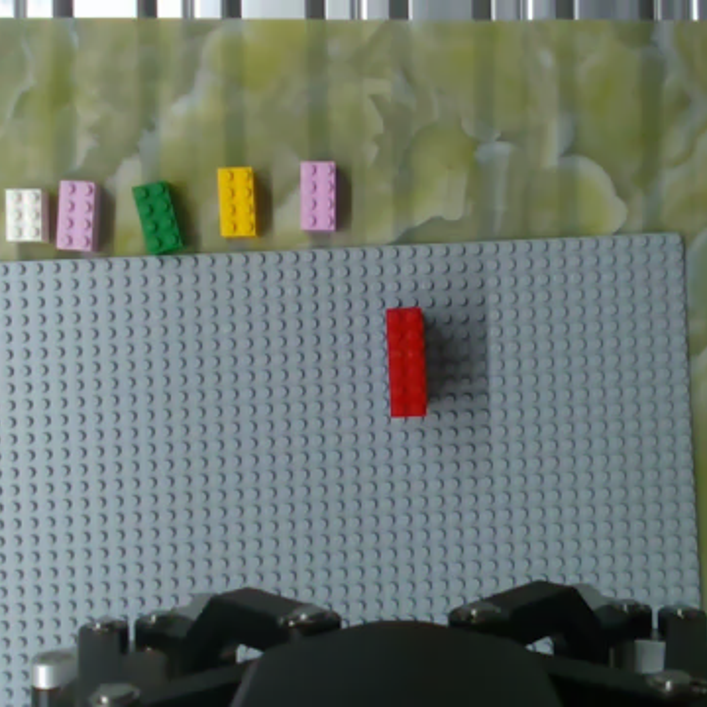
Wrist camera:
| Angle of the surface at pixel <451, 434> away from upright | 89° |
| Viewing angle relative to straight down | 3° |
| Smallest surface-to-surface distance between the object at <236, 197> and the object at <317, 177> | 0.9 in |
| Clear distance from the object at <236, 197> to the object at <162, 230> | 0.7 in |
